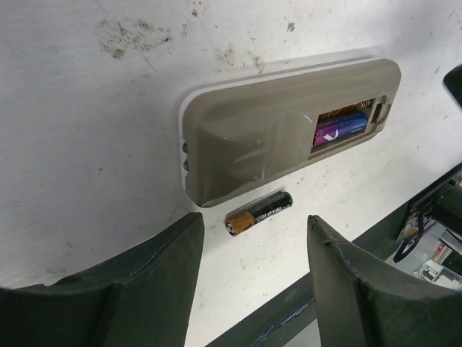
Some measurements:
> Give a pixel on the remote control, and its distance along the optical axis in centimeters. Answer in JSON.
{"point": [264, 141], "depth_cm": 13}
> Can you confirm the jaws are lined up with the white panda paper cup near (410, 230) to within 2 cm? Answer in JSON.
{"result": null}
